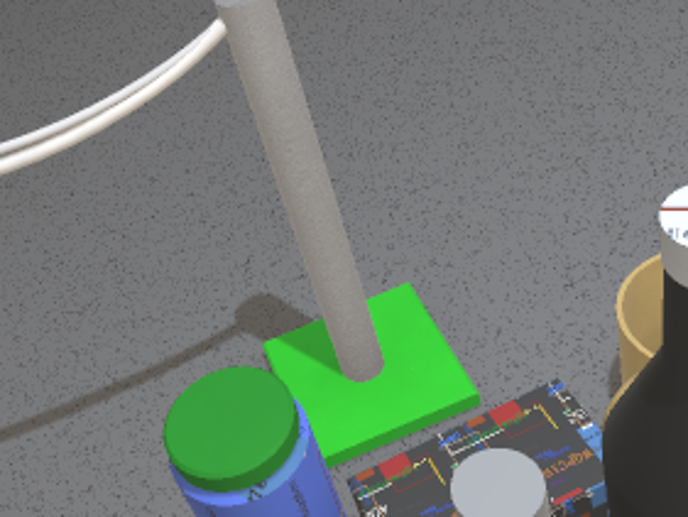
the spot at (x=378, y=366) further than 900 mm from cam
no
Can you estimate how far the jar at (x=260, y=491) is from the spot at (x=385, y=300)? Use a full sentence.
The vector from the spot at (x=385, y=300) to the jar at (x=260, y=491) has a length of 244 mm.
Compute the depth of the jar at (x=260, y=491) in camera coordinates. Use a full sentence.
The jar at (x=260, y=491) has a depth from the camera of 497 mm.
Measure how much further back the spot at (x=336, y=324) is relative to the spot at (x=253, y=508). Use a full sentence.
Relative to the spot at (x=253, y=508), the spot at (x=336, y=324) is further back by 133 mm.
Along the viewing direction, how far away is the spot at (x=348, y=422)? Use a full sentence.
The depth of the spot at (x=348, y=422) is 649 mm.
Does the spot at (x=385, y=300) appear deeper in the image than the spot at (x=143, y=64)?
no
